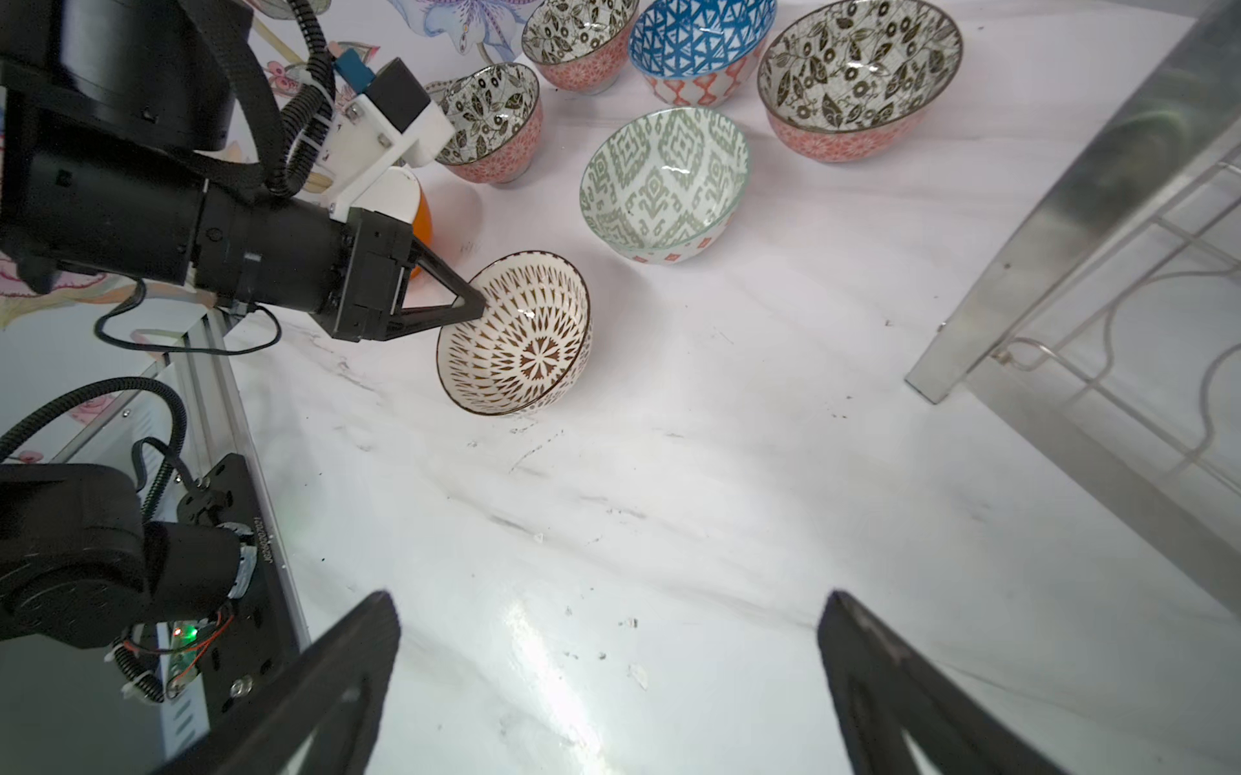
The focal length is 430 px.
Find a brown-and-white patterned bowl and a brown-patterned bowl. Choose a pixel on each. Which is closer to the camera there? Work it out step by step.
Brown-and-white patterned bowl: at (575, 33), depth ~ 45.0 cm
Brown-patterned bowl: at (510, 359), depth ~ 32.7 cm
Depths: 32.7 < 45.0
Closer: brown-patterned bowl
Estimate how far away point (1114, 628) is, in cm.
19.1
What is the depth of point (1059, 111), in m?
0.285
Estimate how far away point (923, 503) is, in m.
0.229
